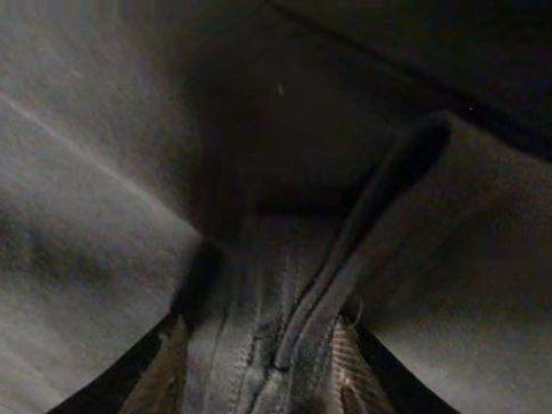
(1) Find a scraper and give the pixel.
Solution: I can't spot any scraper.
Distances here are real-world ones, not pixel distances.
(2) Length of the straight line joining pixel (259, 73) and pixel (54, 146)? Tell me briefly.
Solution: Estimated: 0.045 metres.
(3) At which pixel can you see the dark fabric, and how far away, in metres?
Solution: (276, 335), 0.095 metres
